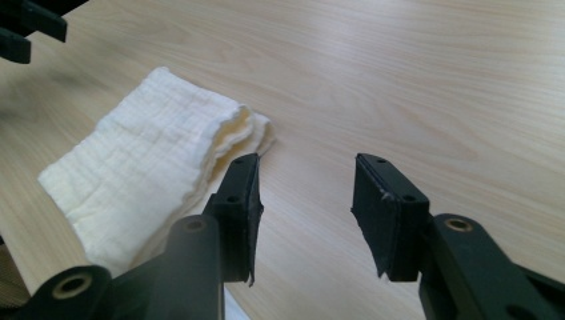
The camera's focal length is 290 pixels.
### How far away from the viewer does the surface at (x=211, y=250) sit (cm)? No need to be exact. Number only.
6

### Please tell me the depth of the cloth at pixel (x=152, y=166) as seen from the camera. (in cm) No need to be exact. Number only.
21

### Give me the depth of the surface at (x=308, y=176). (in cm) No need to be exact. Number only.
20

### Distance between the surface at (x=225, y=79) and the cloth at pixel (x=152, y=166) please
(in cm) No need to be exact. Number only.
12

### What's the range from the camera to the surface at (x=504, y=222) (cm)? No need to be exact. Number only.
16

### Kindly provide the distance between the surface at (x=504, y=222) and the surface at (x=173, y=118). (in cm) No need to be exact. Number only.
22

